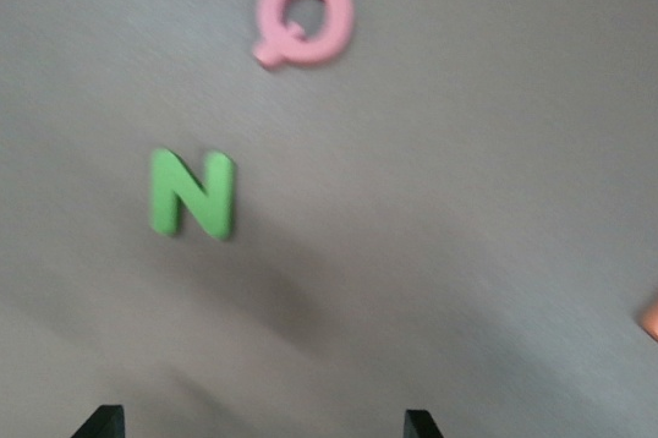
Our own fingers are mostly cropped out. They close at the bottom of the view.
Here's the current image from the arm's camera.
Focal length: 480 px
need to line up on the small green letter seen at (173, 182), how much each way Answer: 3.6 cm to the left and 8.7 cm up
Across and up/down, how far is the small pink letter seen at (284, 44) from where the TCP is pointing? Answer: 0.6 cm to the right and 13.7 cm up
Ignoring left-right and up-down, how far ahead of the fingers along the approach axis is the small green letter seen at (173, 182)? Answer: 2.4 cm
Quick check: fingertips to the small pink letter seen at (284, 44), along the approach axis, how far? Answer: 2.1 cm
